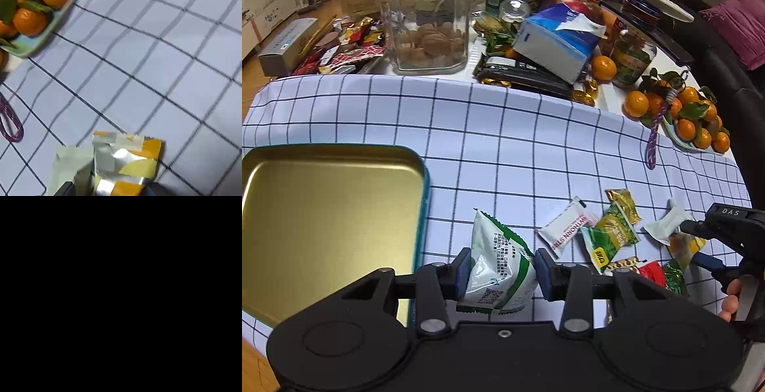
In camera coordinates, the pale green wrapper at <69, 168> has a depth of 155 mm.
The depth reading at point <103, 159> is 152 mm.
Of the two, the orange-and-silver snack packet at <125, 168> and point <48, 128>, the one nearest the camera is the orange-and-silver snack packet at <125, 168>.
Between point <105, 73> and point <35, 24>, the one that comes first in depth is point <105, 73>.
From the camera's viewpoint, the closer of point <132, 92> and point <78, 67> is point <132, 92>.
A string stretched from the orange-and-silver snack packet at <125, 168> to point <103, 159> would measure 15 mm.
